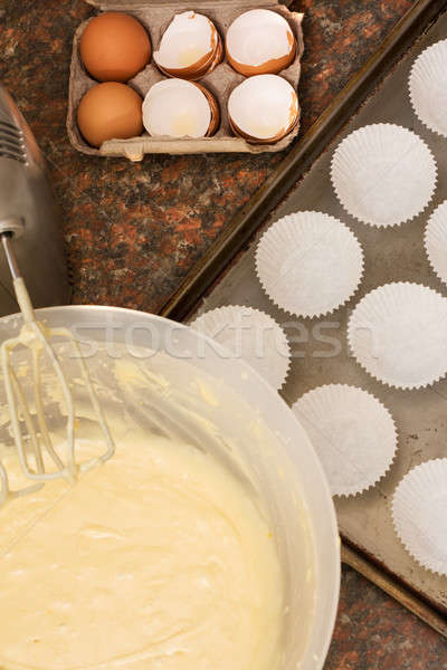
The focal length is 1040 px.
The scene depth at the brown egg located at (115, 47) is 645mm.
Width-wise, the white eggshell half located at (263, 106) comes in at 43mm.
The real-world width of the empty eggshell located at (180, 109) is close to 48mm.
